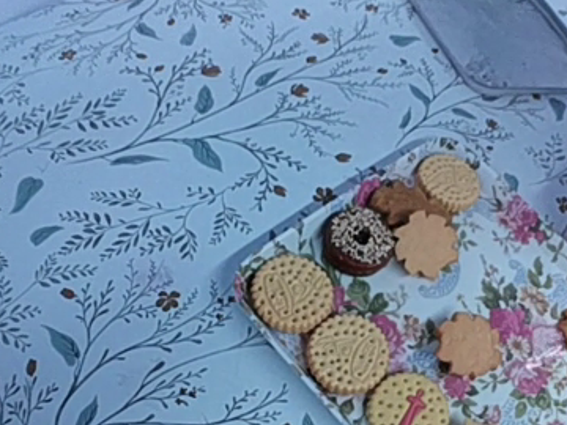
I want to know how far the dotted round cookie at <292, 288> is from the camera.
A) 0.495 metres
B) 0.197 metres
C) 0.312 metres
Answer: C
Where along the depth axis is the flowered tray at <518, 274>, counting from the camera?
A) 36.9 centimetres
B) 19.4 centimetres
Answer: A
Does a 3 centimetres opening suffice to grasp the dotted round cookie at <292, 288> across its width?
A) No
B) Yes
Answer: A
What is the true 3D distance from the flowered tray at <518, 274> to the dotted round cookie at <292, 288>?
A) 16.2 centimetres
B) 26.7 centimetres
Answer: A
